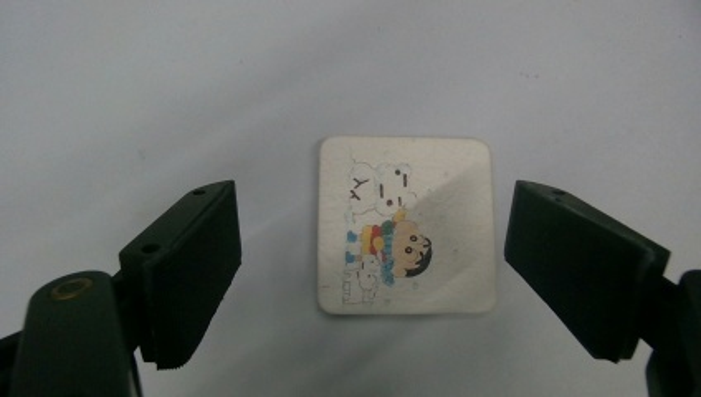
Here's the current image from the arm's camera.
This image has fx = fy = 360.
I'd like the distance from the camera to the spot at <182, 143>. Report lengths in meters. About 0.120 m.
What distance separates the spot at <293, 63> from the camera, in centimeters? 12.6 cm.
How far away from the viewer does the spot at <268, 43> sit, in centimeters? Close to 12.6 cm.
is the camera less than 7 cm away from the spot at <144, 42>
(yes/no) no
